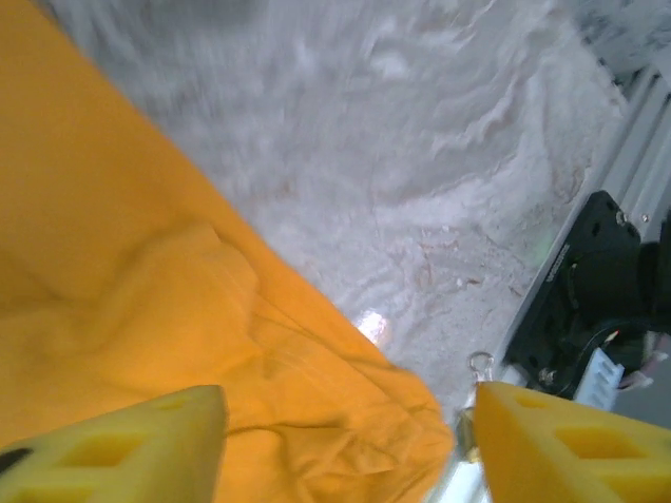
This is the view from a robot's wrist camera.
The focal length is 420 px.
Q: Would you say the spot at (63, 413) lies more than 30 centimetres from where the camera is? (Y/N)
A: N
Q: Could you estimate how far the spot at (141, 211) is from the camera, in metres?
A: about 0.214 metres
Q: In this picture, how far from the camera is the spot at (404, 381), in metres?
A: about 0.259 metres
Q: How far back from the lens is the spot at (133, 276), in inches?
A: about 8.2 inches
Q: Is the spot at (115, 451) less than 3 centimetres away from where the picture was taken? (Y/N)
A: N
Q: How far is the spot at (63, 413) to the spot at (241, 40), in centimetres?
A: about 23.0 centimetres
